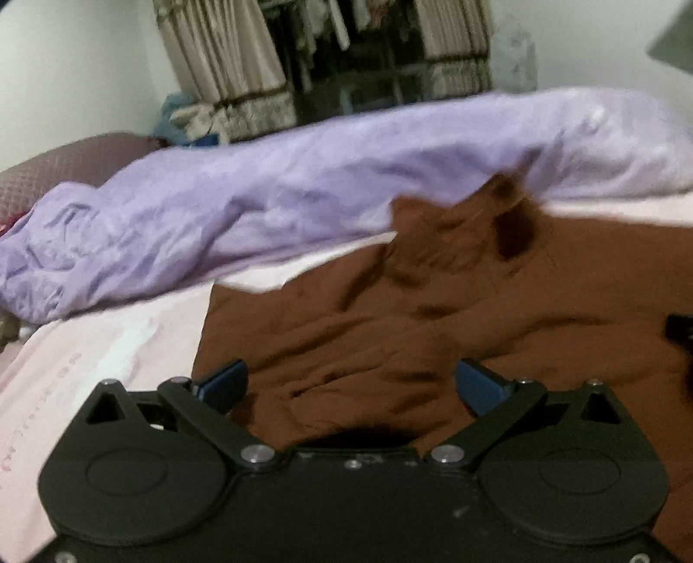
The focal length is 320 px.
> How far is the surface at [465, 374] from the surface at [421, 157]? A rough figure will do. Spell it out.
Thirty-one centimetres.
> how far apart the surface at [342, 91] and the surface at [378, 466]
A rough figure will do. Spell it out.
Three hundred twenty-two centimetres.
> If you measured from the camera, would the surface at [242, 42] or the surface at [355, 195] be closer?
The surface at [355, 195].
> I'd like the distance from the camera to the surface at [465, 374]. A rough figure will do. Spell it out.
Twelve centimetres.
> Where along the depth axis is the surface at [344, 148], counting from the camera? A rough figure will do. Spell it out.
Fifty centimetres.
> Estimate the camera's range to the surface at [421, 157]. A rough figure will do. Spell it out.
Thirty-seven centimetres.
> What is the depth value of the surface at [378, 466]? A rough figure will do. Spell it out.
Six centimetres.
> What distance is the surface at [342, 91] from the camera at? A rough figure will do. Spell it out.
Two hundred sixty-nine centimetres.
